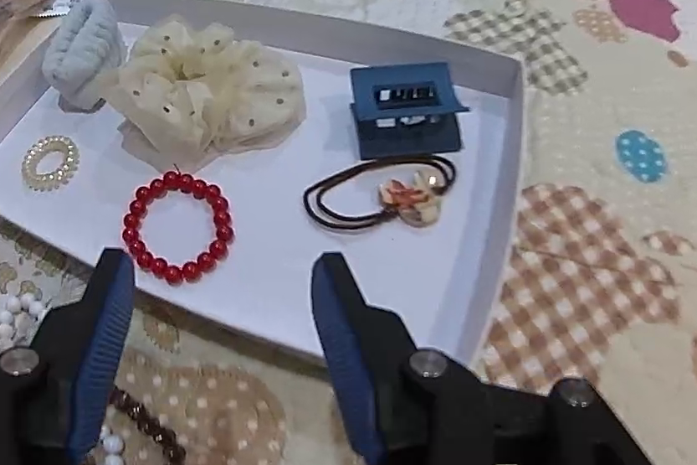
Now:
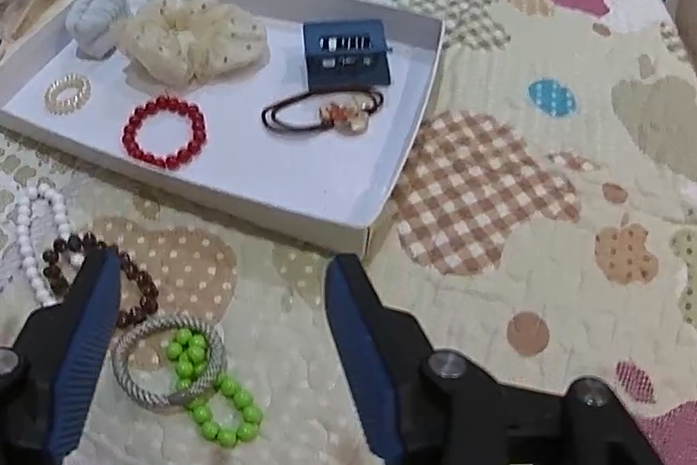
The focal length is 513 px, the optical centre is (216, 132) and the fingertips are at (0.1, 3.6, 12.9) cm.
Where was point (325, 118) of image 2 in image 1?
[386, 204]
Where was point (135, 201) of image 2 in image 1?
[146, 323]
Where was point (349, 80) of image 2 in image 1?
[411, 146]
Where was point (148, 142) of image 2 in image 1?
[157, 240]
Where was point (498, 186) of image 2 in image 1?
[594, 286]
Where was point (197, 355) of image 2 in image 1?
out of view
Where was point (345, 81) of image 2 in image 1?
[406, 148]
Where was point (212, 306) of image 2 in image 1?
out of view
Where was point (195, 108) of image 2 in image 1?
[216, 190]
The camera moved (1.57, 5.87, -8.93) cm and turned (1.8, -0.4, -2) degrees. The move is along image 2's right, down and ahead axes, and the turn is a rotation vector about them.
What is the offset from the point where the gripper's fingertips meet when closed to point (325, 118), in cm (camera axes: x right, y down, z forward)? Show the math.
Same point in image 1: (386, 204)
Lens distortion: small
Without the rotation = (386, 204) rotated by (-1.8, 0.4, 2) degrees = (388, 227)
Parallax in y = 227 - 118 = 109 px
Pixels from centre = 227 - 132 = 95 px
Depth = (focal length * move down - pixels from centre * move ahead) / parallax = (513 * 5.87 - 95 * (-8.93)) / 109 = (3011.31 - (-848.35)) / 109 = 3859.66 / 109 = 35.4 cm
Right of the camera = (x - centre x) * depth / focal length = (325 - 216) * 35.4 / 513 = 7.5 cm
Down from the camera = (y - centre y) * depth / focal length = (118 - 132) * 35.4 / 513 = -1.0 cm
Offset = (right, down, depth) - fingertips = (7.5, -1.0, 35.4) - (0.1, 3.6, 12.9) = (7.4, -4.6, 22.5) cm
Between the fingers? no
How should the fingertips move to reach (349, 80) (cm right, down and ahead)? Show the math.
Same point in image 1: (411, 146)
Lens distortion: small
Without the rotation = (411, 146) rotated by (-1.8, 0.4, 2) degrees = (415, 169)
Parallax in y = 169 - 80 = 89 px
Pixels from centre = 169 - 132 = 37 px
Depth = (focal length * move down - pixels from centre * move ahead) / parallax = (513 * 5.87 - 37 * (-8.93)) / 89 = (3011.31 - (-330.41)) / 89 = 3341.72 / 89 = 37.5 cm
Right of the camera ≈ 10.0 cm
Down from the camera ≈ -4.0 cm
Offset = (right, down, depth) - fingertips = (10.0, -4.0, 37.5) - (0.1, 3.6, 12.9) = (9.9, -7.6, 24.6) cm
Between the fingers? no
